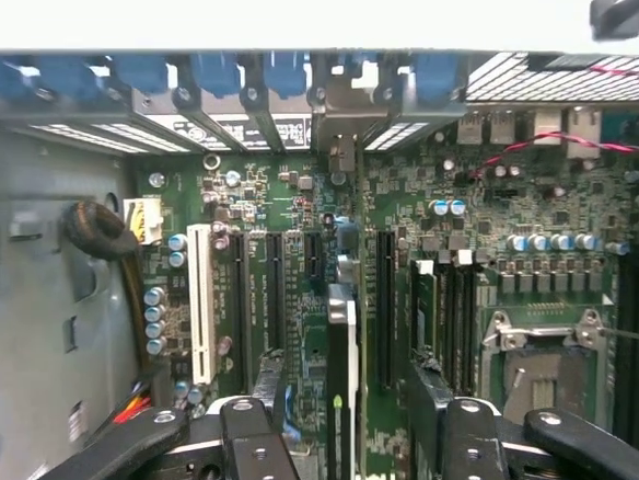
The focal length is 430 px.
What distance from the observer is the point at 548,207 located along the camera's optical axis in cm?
24.5

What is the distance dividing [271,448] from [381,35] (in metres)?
0.09

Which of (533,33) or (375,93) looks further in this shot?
(375,93)

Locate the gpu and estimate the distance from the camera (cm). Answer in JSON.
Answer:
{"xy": [341, 385], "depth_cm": 17.4}

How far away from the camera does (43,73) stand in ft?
0.38

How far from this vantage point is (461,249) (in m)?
0.24

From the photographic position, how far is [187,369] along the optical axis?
243mm

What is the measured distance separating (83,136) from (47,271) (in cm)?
5.5

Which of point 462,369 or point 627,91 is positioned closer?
point 627,91

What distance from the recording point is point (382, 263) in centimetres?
24.1

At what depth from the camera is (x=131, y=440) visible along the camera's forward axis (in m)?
0.09

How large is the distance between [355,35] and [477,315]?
201 mm

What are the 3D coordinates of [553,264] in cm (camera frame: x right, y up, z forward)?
(13.6, -1.4, 24.7)

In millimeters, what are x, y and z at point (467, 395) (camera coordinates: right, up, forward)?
(87, -91, 251)

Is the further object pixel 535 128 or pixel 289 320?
pixel 289 320

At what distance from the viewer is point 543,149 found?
24.0cm

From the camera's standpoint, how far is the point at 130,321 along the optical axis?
0.797 feet

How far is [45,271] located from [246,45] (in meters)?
0.13
